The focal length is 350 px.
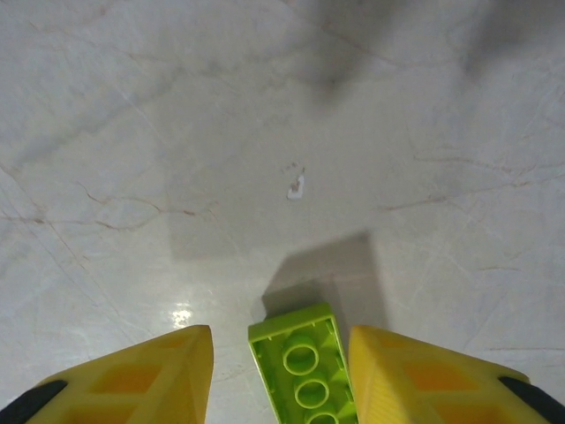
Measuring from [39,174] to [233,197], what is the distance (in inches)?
2.53

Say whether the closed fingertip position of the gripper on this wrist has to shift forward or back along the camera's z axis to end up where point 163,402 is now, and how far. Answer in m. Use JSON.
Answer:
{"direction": "back", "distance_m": 0.035}

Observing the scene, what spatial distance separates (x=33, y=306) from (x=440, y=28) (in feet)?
0.566

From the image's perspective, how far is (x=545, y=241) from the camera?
0.459 ft

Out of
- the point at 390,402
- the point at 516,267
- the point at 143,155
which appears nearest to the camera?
the point at 390,402

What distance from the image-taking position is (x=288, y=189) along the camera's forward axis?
124 millimetres

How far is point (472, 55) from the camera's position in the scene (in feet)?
0.391

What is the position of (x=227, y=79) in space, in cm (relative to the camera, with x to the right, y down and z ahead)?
(-1.6, -4.3, 11.3)

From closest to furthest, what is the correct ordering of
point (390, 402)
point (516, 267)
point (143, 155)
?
point (390, 402)
point (143, 155)
point (516, 267)

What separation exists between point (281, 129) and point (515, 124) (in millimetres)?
87

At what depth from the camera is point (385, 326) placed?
0.142 metres

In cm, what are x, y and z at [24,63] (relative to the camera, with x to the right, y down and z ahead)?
(-7.8, -4.6, 10.5)

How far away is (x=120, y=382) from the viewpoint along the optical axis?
7.0cm

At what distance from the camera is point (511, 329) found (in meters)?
0.149

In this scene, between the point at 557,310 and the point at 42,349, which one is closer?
the point at 42,349

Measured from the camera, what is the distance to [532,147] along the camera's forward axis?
0.425ft

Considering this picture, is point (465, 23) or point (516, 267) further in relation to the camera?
point (516, 267)

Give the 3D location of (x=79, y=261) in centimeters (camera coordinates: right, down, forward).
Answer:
(-7.0, 1.7, 12.2)

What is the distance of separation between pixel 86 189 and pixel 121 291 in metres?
0.039

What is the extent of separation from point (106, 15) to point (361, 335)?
0.383 ft

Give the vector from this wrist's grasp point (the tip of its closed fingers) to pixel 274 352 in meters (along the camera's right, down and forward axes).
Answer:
(-0.002, 0.017, 0.035)

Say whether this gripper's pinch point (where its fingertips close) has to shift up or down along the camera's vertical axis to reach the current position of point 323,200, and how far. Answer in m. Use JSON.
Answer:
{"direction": "up", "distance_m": 0.040}

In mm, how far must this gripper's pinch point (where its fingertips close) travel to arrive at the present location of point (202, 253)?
48

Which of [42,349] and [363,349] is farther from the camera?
[42,349]

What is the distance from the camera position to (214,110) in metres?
0.115

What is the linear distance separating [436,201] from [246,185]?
0.072m

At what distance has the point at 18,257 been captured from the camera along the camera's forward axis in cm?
11.9
